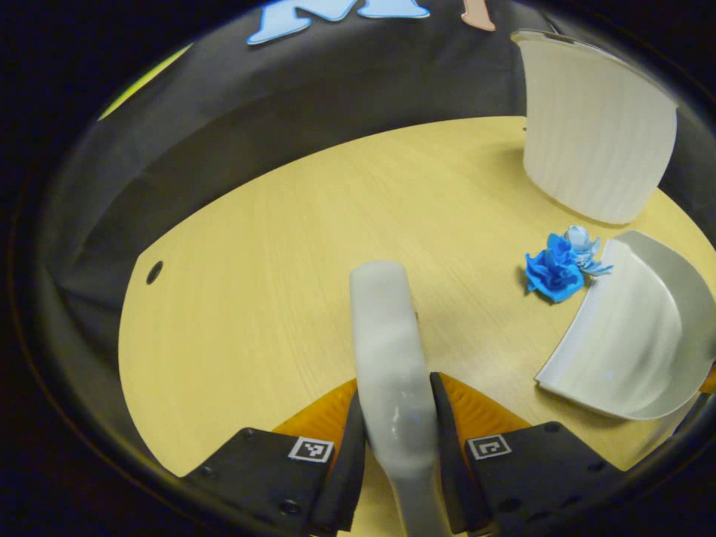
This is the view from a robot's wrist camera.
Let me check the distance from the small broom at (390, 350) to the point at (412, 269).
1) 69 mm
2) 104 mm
2
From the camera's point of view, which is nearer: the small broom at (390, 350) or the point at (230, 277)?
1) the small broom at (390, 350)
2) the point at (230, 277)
1
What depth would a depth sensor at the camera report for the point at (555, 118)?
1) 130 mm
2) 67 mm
1
